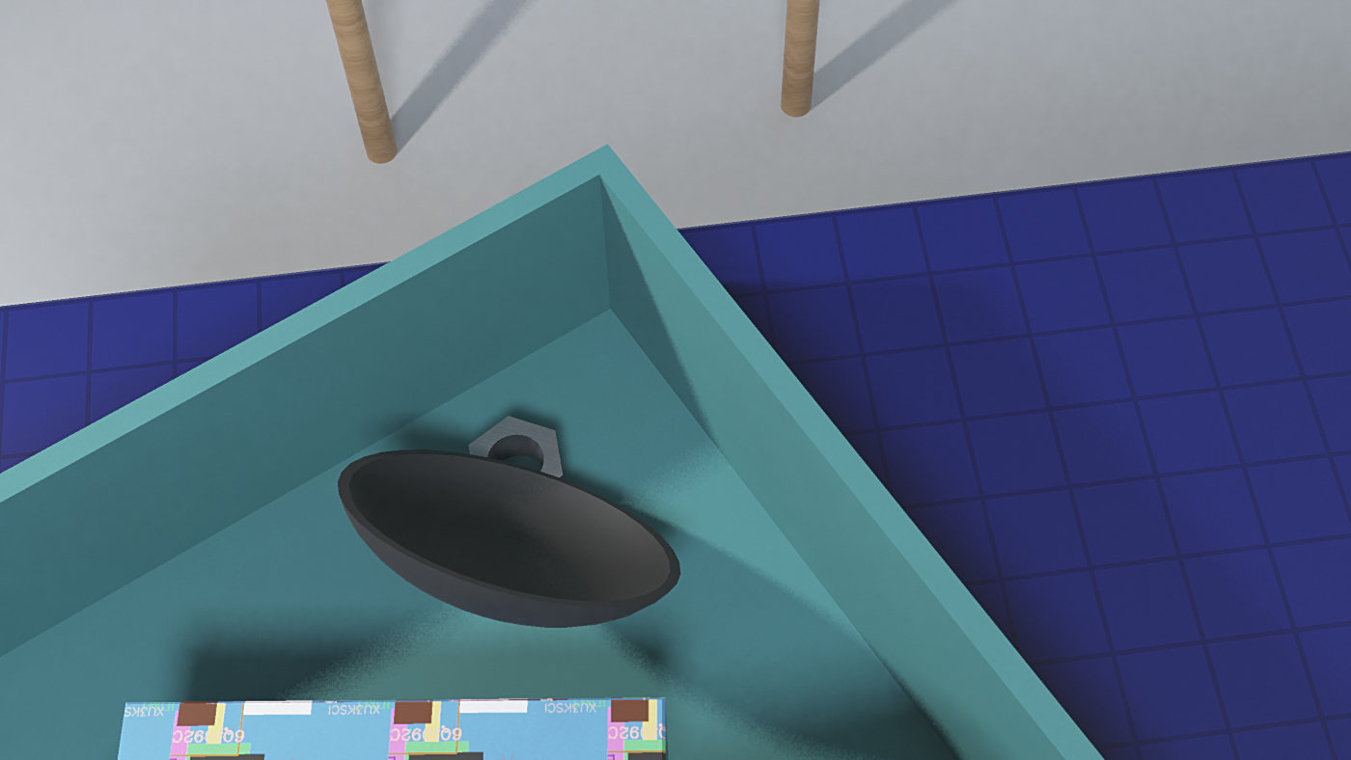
Input: Find the distance between the bowl near (506, 538) and the camera. Tell me briefly.
Output: Seen from the camera, the bowl near (506, 538) lies at a depth of 52.1 centimetres.
Input: how far away is pixel (1307, 33) from the camera in this shot
Tell me briefly.
Output: Relative to the camera, pixel (1307, 33) sits at a depth of 174.2 centimetres.
Input: How far apart, point to point, are the bowl near (506, 538) and pixel (435, 713)? Tell me briefly.
Output: The segment joining the bowl near (506, 538) and pixel (435, 713) has a length of 6.9 centimetres.
Input: From the camera's point of view, is pixel (435, 713) or pixel (923, 414) farther away? Tell me briefly.
Output: Between pixel (923, 414) and pixel (435, 713), the greater distance from the camera belongs to pixel (923, 414).
Input: Estimate, in the real 3D scene, the distance from pixel (164, 428) to pixel (923, 414). Tell me briefly.
Output: Pixel (164, 428) and pixel (923, 414) sit about 22.3 centimetres from each other.
Input: What's the distance between pixel (942, 736) and pixel (331, 474)? Tell me briefly.
Output: Straight-line distance, pixel (942, 736) to pixel (331, 474): 19.4 centimetres.
Input: I'd like the distance from the camera to pixel (942, 736). Tell me briefly.
Output: The depth of pixel (942, 736) is 51.1 centimetres.
